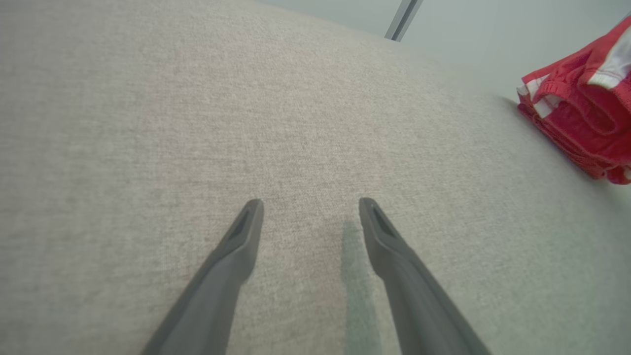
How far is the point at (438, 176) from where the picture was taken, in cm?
15.4 cm

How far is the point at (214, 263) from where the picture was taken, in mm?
70 mm

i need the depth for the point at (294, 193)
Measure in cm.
11.1 cm

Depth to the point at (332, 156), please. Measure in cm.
13.3 cm

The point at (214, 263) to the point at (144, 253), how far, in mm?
29 mm

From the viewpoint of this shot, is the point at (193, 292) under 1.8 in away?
no

